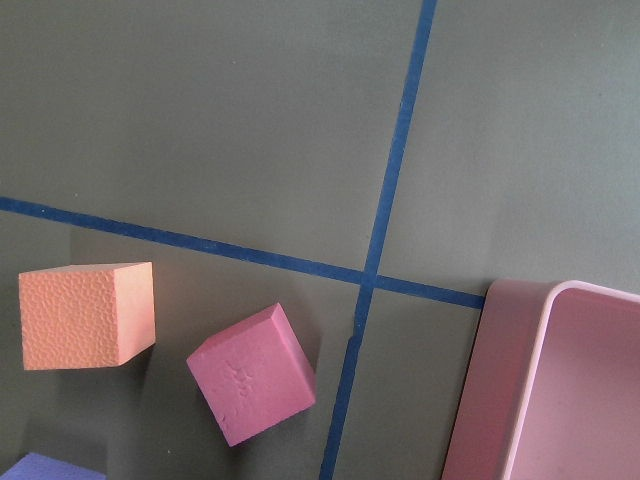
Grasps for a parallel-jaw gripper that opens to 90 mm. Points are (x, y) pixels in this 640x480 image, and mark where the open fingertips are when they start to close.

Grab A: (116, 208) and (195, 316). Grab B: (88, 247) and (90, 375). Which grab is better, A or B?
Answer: B

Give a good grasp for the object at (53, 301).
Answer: [[50, 260], [135, 364]]

